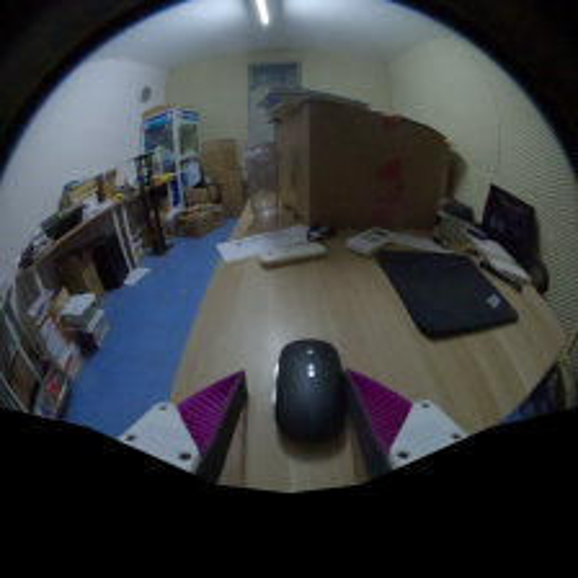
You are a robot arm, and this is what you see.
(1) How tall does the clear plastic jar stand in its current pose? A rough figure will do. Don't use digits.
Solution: Nineteen centimetres
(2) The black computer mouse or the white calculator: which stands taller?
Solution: The black computer mouse
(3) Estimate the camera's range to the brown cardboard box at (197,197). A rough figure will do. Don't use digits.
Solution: Two hundred sixty-seven centimetres
